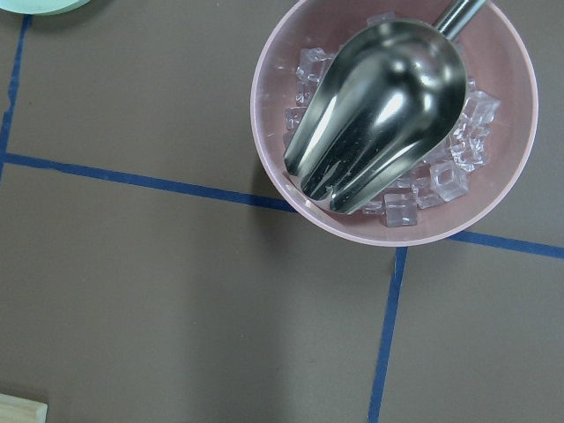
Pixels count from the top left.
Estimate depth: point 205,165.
The depth is 392 mm.

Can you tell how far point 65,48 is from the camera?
Roughly 404 mm.

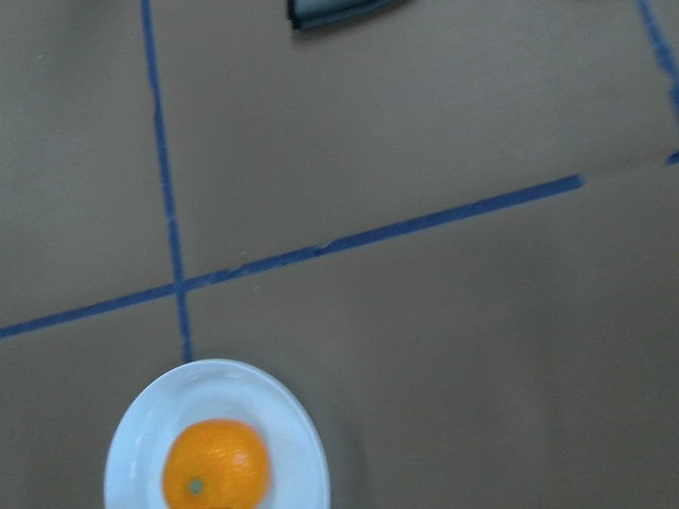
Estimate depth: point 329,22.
The depth is 419 mm.

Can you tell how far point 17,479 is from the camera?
Roughly 441 mm.

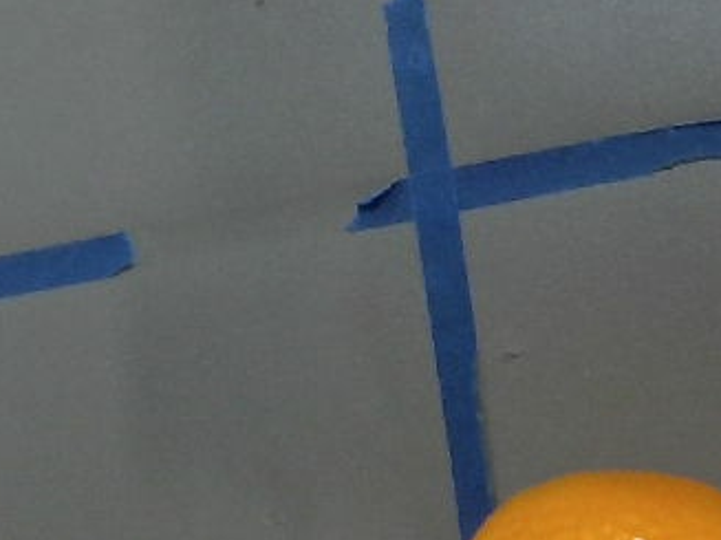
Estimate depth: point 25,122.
The depth is 258 mm.

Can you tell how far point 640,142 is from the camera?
Roughly 213 mm.

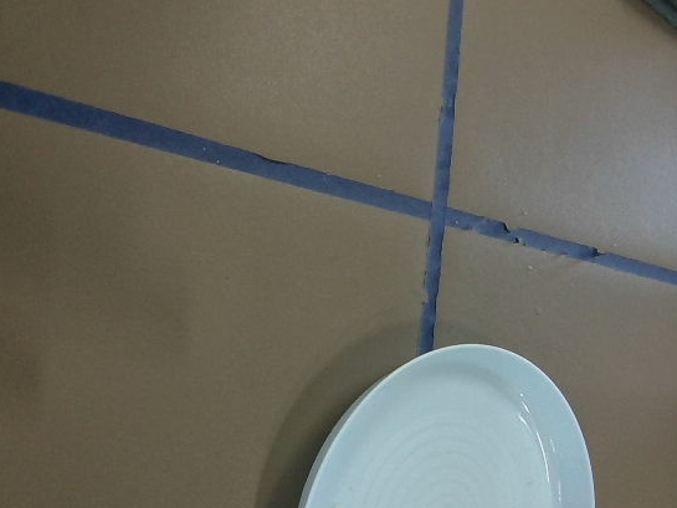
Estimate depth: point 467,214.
The depth is 316 mm.

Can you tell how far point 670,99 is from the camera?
Roughly 422 mm.

